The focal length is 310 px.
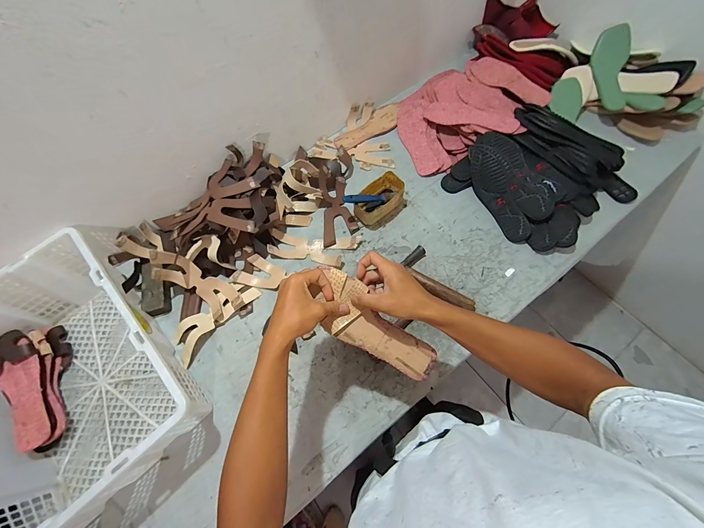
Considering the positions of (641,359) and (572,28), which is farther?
(641,359)

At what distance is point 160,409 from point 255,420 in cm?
40.1

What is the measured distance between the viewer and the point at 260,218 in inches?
27.02

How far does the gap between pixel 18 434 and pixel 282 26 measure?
91.3 cm

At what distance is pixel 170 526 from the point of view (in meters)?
0.544

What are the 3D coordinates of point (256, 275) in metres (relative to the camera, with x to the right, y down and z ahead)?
(-0.224, 0.026, 0.726)

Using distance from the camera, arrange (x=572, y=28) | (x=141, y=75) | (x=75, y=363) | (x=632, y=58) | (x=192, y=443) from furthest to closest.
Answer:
(x=572, y=28) → (x=632, y=58) → (x=75, y=363) → (x=192, y=443) → (x=141, y=75)

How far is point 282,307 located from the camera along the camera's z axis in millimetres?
416

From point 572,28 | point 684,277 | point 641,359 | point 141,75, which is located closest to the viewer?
point 141,75

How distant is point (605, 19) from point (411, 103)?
1.801ft

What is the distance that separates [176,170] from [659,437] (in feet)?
2.798

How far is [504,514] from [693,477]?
0.415 ft

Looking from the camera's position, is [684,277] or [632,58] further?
[684,277]

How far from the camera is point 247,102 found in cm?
67.5

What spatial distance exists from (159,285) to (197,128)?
1.176ft

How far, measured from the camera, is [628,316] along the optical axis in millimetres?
1303

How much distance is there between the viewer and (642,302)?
48.52 inches

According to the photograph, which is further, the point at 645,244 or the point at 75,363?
the point at 645,244

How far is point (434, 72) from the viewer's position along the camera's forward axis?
970 mm

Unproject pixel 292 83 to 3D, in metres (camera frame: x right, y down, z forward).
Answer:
(-0.138, -0.423, 0.720)

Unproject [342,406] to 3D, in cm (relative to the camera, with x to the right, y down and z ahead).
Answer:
(-1.9, 28.0, 60.5)

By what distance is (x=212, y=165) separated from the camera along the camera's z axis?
0.732 metres

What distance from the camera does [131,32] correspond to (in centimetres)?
47.7
